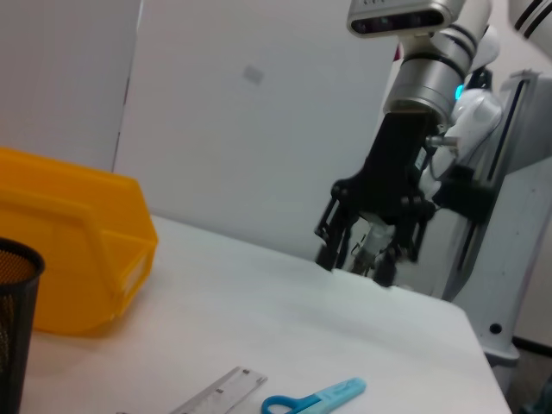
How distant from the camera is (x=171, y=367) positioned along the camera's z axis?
0.441 m

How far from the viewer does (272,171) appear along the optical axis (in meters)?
0.857

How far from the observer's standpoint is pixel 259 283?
679 millimetres

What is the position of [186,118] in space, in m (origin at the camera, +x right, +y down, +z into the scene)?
(-0.137, -0.149, 0.862)

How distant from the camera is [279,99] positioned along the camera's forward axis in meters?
0.835

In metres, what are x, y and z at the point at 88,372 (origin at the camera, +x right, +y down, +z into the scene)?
(-0.140, 0.126, 0.408)

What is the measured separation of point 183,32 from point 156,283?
435 mm

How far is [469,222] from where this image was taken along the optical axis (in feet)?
6.773

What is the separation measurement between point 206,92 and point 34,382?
568mm

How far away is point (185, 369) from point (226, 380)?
36 mm

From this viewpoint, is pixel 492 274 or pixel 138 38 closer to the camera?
pixel 138 38

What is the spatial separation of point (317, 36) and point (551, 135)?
144.3 cm

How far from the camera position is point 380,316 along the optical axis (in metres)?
0.668

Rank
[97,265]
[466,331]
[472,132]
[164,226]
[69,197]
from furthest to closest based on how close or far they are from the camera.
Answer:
1. [472,132]
2. [164,226]
3. [466,331]
4. [69,197]
5. [97,265]

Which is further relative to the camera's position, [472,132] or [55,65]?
[472,132]

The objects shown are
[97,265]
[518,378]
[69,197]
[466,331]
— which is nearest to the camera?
[97,265]

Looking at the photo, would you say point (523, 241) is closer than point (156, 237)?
No

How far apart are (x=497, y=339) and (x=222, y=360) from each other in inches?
72.10

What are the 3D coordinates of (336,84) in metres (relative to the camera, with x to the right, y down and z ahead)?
(0.103, -0.195, 0.817)

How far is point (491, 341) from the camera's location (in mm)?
2030

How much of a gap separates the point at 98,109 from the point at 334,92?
383 millimetres

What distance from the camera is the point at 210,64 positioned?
2.756ft

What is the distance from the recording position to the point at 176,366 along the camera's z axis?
445 mm
